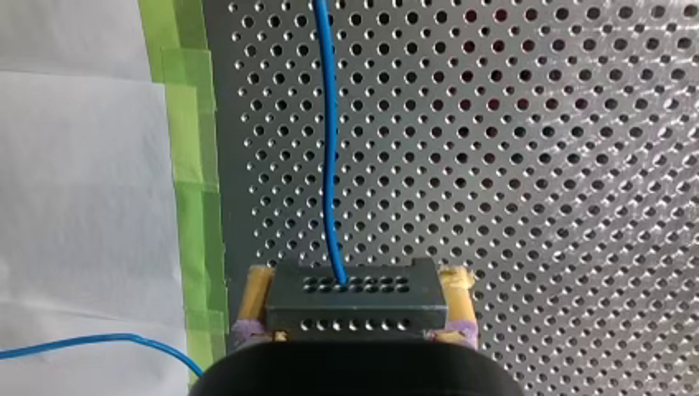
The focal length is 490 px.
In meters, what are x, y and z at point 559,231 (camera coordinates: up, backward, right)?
(-0.016, -0.397, 0.166)

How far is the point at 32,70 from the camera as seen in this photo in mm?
413

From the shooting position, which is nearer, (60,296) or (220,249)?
(220,249)

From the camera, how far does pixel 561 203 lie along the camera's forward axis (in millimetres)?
383

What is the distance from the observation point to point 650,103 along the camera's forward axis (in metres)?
0.348

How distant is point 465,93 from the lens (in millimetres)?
363

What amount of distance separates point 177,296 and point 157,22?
24.3 centimetres

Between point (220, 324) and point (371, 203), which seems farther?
point (220, 324)

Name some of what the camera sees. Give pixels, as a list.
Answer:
- connector [355,302]

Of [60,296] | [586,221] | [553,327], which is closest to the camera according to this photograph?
[586,221]

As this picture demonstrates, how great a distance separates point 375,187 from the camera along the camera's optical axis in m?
0.401

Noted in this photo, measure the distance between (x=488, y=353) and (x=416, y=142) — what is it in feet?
0.668

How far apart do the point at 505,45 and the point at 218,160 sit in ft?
0.784

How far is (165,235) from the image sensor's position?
449 mm

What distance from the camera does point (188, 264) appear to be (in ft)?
1.494

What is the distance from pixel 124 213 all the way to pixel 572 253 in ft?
1.270

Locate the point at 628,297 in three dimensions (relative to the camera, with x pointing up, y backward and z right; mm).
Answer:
(-69, -404, 225)

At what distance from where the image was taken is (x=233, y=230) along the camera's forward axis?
17.12 inches
